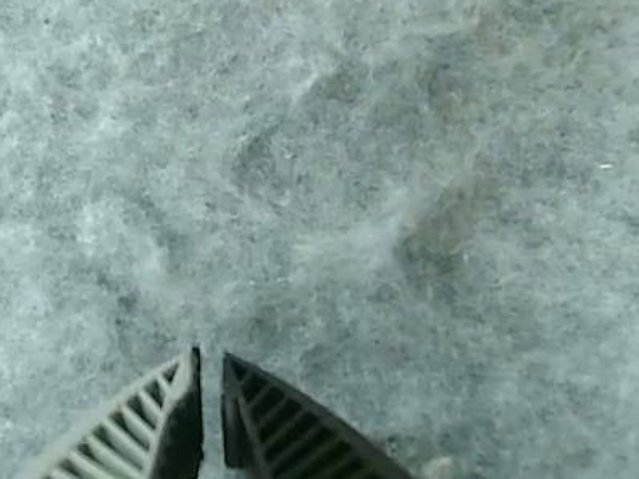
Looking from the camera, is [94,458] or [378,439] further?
[378,439]

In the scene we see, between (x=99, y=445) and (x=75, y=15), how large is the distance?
3.85 inches

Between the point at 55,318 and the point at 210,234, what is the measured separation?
0.035 meters

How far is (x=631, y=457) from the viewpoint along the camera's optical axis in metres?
0.141

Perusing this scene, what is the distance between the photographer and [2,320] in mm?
139

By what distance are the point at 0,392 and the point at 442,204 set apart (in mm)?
95

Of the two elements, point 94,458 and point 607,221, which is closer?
point 94,458

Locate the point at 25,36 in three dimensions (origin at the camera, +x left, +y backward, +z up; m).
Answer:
(0.063, -0.156, 0.043)

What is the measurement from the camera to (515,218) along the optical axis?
15.2cm

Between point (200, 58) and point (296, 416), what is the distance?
83mm

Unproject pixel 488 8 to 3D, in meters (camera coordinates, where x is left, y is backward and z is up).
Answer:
(-0.036, -0.165, 0.050)

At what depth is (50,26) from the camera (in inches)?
6.17

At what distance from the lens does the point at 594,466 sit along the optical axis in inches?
5.51

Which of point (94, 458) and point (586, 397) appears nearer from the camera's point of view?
point (94, 458)

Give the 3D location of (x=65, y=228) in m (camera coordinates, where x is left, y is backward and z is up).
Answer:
(0.051, -0.145, 0.002)

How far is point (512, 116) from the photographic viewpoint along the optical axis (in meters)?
0.158

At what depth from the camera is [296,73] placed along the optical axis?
0.157 m

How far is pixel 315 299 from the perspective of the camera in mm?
145

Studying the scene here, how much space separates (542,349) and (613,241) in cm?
2.7

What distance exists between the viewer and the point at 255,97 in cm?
15.5

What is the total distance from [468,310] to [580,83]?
0.056 metres
